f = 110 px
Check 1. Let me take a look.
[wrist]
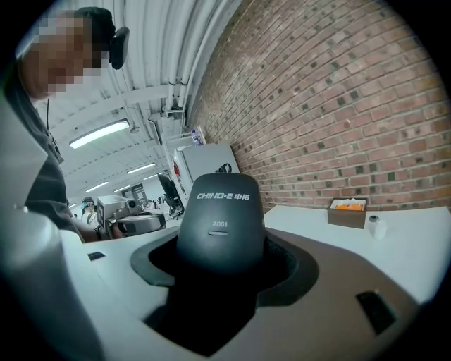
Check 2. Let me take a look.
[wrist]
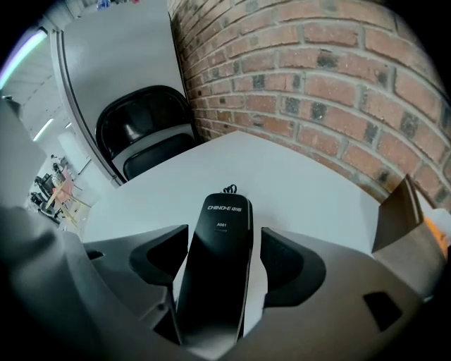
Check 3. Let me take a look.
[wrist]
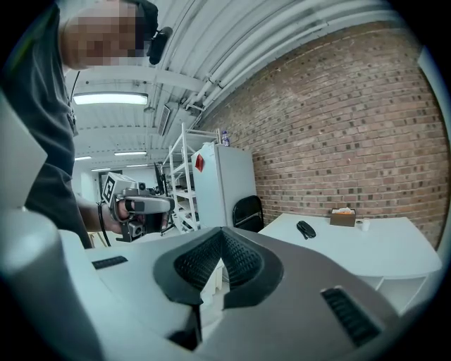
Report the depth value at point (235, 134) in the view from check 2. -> 37.4 cm or so.
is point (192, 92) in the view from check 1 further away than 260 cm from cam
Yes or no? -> no
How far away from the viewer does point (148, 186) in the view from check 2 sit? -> Its depth is about 23.2 cm.
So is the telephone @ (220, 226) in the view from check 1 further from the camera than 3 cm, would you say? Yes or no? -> yes
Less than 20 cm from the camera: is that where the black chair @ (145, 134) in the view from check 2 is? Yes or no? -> no
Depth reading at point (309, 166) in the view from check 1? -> Around 55.3 cm.
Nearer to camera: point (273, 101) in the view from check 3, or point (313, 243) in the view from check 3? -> Pretty sure it's point (313, 243) in the view from check 3.
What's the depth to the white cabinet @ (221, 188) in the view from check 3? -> Somewhere near 88.8 cm.
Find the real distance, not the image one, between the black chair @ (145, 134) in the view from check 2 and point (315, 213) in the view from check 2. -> Roughly 58.8 cm.
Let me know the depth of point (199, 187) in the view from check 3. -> It's about 112.3 cm away.
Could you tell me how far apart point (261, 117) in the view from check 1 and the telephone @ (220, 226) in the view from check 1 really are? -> roughly 85.0 cm
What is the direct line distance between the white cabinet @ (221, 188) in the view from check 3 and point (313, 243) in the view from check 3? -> Somewhere around 77.1 cm.
